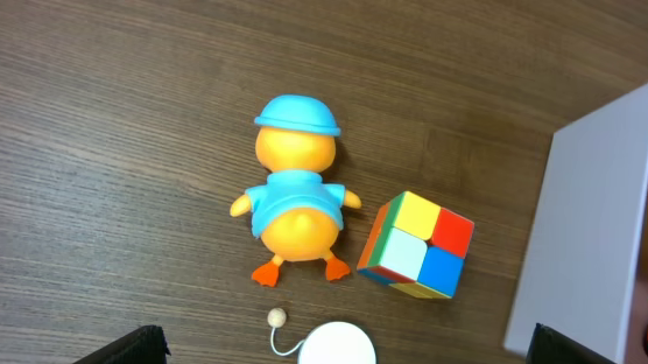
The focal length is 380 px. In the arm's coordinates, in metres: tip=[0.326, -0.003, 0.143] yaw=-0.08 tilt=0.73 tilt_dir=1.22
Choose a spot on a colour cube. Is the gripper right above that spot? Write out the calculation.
Colour cube: at (414, 252)
Where the gripper would land: (290, 318)
Offset right in the picture ≈ 0.065 m
Offset up in the picture ≈ 0.040 m
Picture right, in the arm's axes = (cos(yaw), sin(yaw)) = (cos(-0.08), sin(-0.08)) = (0.997, -0.080)
Picture up, in the arm's axes = (-sin(yaw), cos(yaw)) = (0.080, 0.997)
Move = offset right × picture right + offset up × picture up = 0.065 × (0.997, -0.080) + 0.040 × (0.080, 0.997) = (0.068, 0.035) m
Target = tip + move = (0.326, -0.003) + (0.068, 0.035) = (0.394, 0.032) m
Length of the move = √(0.068² + 0.035²) = 0.076 m
Lined up (within 0.02 m)? 0.076 ≥ 0.02, so no
